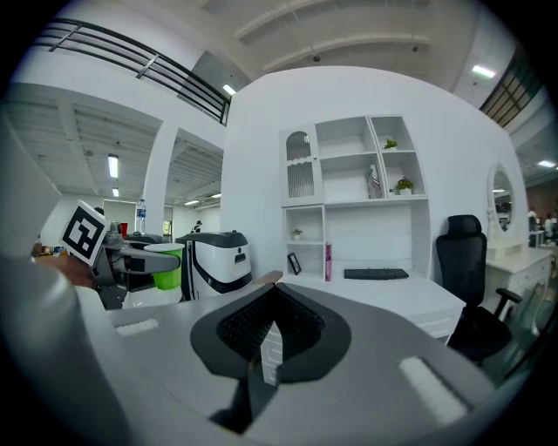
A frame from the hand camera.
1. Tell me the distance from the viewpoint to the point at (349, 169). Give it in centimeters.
Roughly 95.4 cm.
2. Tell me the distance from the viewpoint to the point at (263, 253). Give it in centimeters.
Roughly 135.7 cm.
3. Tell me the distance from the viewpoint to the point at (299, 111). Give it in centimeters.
Roughly 120.6 cm.
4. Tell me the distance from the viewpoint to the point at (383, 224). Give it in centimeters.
Roughly 85.9 cm.
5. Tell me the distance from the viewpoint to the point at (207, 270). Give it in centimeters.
Roughly 92.2 cm.
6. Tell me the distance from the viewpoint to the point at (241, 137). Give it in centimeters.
Roughly 163.2 cm.
